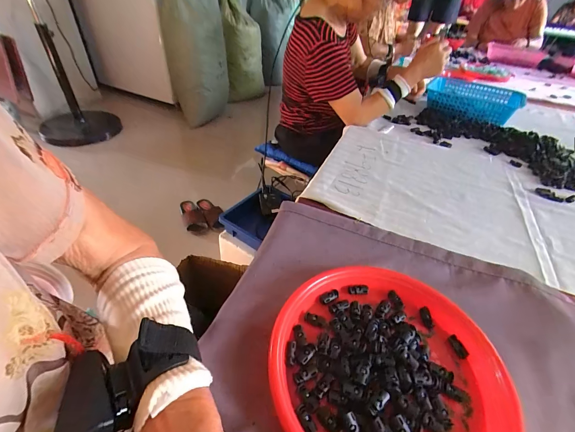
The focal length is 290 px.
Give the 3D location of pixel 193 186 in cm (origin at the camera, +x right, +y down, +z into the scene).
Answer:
(-62.7, -19.7, 191.7)

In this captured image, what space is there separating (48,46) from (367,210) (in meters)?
1.834

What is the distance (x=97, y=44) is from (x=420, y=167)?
7.389 feet

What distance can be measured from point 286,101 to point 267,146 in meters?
0.215

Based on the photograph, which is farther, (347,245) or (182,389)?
(347,245)

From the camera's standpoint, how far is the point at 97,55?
1944 millimetres

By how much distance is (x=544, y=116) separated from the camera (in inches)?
40.95

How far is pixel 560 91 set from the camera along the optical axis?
1.417 metres

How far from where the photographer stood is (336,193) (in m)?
0.601

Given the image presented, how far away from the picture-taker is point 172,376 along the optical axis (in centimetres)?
19.3

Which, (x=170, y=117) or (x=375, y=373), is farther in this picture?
(x=170, y=117)

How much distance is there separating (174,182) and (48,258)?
1.810m

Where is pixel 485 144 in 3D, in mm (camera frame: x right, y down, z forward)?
(574, -208, 835)

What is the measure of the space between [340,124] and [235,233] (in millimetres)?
520

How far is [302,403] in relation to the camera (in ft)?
0.971

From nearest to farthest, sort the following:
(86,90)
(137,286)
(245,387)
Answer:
(137,286) < (245,387) < (86,90)

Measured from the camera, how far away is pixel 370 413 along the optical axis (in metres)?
0.282

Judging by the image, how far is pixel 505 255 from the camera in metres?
0.493

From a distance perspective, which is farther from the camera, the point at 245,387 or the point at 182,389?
the point at 245,387

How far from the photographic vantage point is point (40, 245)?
0.622ft

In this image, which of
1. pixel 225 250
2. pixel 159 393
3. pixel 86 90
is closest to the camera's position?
pixel 159 393

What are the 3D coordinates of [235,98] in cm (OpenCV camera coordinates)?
(-43.6, -97.9, 240.5)

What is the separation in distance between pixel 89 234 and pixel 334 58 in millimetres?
833
